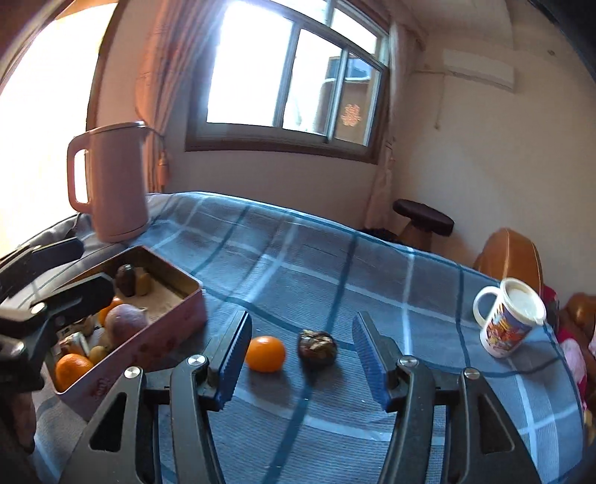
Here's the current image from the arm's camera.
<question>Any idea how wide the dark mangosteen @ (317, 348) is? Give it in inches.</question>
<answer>1.6 inches.</answer>
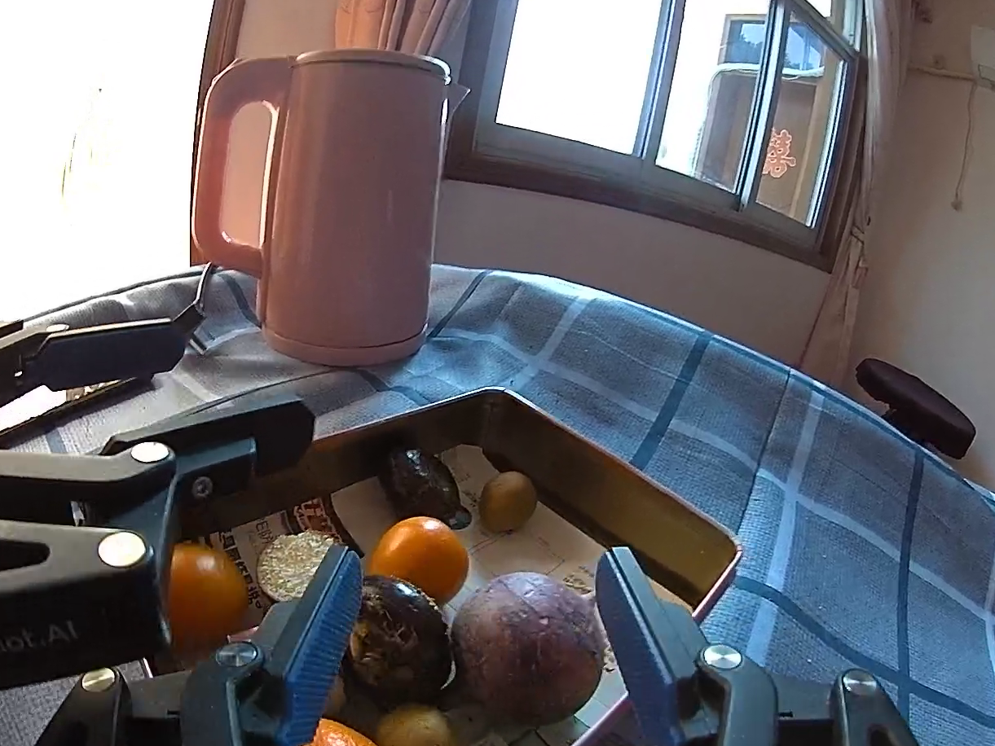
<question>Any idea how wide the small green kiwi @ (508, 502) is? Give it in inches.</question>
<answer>1.1 inches.</answer>
